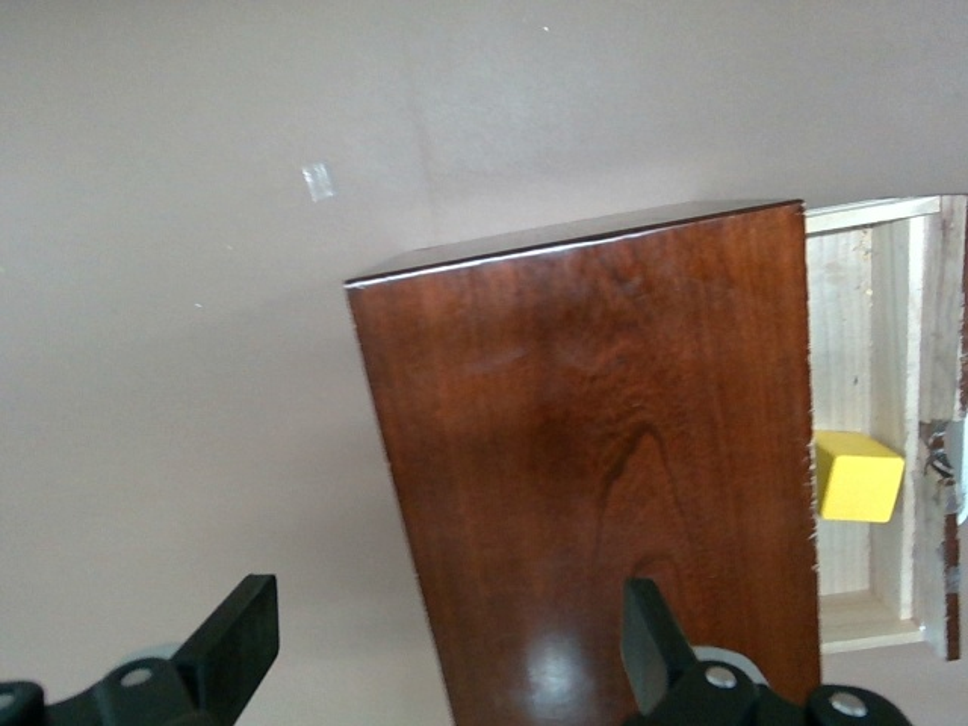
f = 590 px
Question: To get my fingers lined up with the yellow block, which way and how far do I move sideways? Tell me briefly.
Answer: Around 262 mm to the right.

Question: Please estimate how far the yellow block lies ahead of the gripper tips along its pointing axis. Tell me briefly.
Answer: Still 230 mm.

